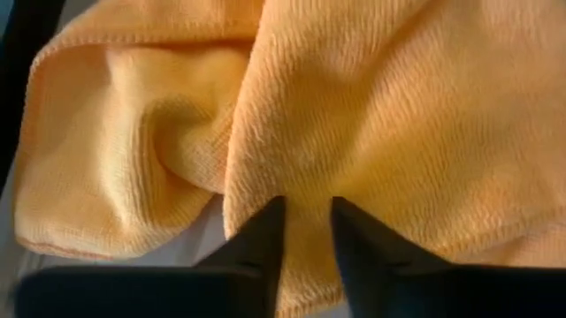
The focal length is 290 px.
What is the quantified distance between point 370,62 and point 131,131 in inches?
3.22

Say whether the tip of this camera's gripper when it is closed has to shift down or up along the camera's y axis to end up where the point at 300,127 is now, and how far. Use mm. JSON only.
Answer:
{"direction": "up", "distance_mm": 30}

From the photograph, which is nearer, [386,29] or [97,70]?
[386,29]

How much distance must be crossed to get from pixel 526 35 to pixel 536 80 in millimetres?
15

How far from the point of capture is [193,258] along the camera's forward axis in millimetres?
127

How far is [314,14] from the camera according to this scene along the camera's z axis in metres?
0.082

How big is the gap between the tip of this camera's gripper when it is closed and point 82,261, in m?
0.104

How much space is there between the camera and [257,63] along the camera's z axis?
0.279 ft

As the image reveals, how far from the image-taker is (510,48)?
95mm

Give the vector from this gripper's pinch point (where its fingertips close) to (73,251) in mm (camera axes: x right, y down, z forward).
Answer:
(-96, 17, 5)

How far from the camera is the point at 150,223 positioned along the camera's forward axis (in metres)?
0.102

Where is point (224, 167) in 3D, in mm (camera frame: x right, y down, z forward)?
(-20, 2, 95)

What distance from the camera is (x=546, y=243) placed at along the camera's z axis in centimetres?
10.0

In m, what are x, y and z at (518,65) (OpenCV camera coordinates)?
(0.078, -0.032, 0.094)

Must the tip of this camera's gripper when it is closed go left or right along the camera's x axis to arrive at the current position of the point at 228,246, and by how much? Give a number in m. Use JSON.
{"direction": "left", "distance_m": 0.023}

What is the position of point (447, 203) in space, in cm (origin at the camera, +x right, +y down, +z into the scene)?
(5.3, 1.4, 9.4)

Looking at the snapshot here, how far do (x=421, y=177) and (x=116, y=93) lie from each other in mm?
111

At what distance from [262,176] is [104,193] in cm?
6.2

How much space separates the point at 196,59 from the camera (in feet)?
0.346

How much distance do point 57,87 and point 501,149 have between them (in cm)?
16.1

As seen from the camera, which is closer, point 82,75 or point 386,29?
point 386,29

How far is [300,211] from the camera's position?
94mm

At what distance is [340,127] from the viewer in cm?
9.4

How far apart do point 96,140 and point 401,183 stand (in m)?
0.112
